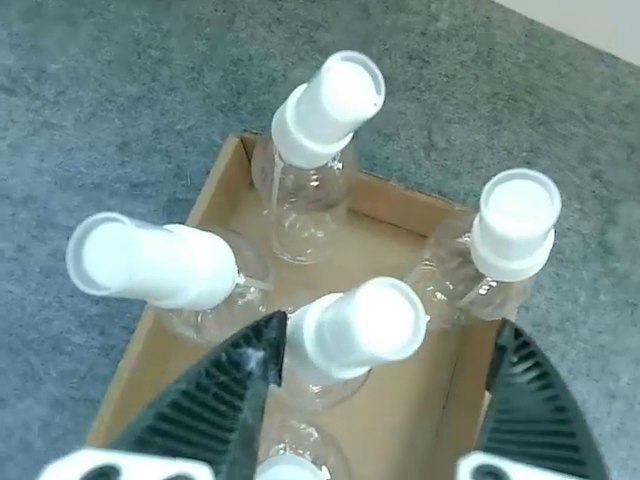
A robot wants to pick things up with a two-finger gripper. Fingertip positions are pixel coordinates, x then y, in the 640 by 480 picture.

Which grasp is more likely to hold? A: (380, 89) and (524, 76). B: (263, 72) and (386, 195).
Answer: B

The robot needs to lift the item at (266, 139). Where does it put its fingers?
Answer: [[237, 133], [397, 121]]

